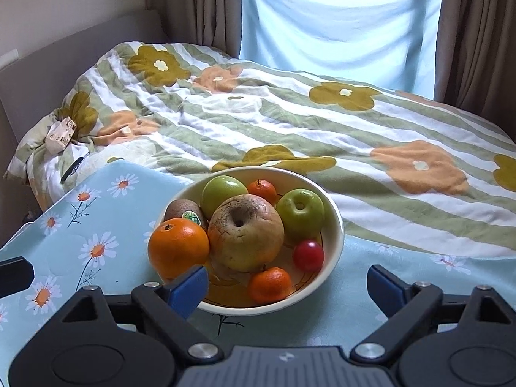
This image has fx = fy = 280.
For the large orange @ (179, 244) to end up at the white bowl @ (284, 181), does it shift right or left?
Right.
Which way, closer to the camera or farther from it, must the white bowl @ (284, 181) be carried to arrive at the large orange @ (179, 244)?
Closer.
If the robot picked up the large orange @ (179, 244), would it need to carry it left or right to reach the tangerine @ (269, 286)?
Right.
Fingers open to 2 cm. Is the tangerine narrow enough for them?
No.
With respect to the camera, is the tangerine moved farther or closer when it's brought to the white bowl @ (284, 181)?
Farther.
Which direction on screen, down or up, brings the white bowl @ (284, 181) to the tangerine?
Down.
